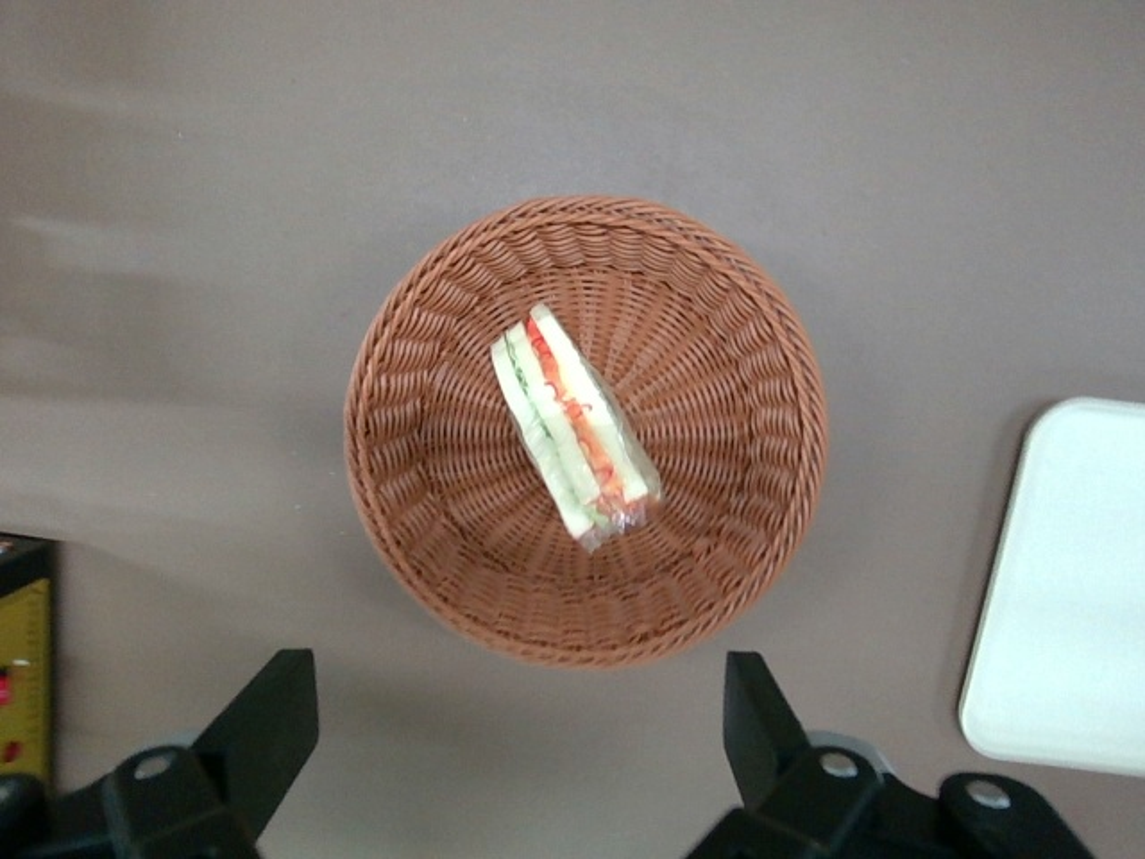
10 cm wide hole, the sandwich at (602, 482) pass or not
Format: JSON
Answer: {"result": true}
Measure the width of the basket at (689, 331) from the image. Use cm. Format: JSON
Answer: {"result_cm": 28.8}
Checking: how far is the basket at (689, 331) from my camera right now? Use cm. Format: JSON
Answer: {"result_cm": 44.7}
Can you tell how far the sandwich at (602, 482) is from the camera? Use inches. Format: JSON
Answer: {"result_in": 14.0}
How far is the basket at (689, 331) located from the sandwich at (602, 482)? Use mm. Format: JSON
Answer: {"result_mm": 142}
